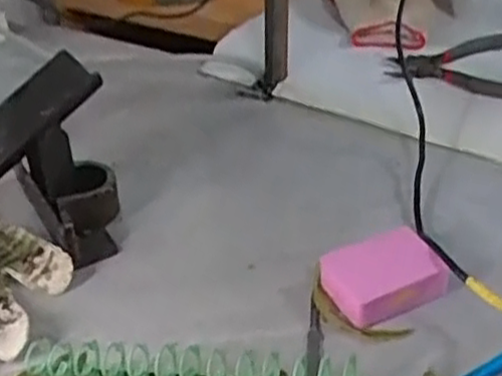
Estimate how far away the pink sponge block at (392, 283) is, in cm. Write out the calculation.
Endpoints: (330, 298), (437, 255)
Real size ≈ 8.0 cm
Apparent size = sqrt((437 - 330)^2 + (298 - 255)^2) = 115 px
Focal length ≈ 750 px
Depth = focal length * real size / apparent size = 750 * 8.0 / 115 = 52.2 cm
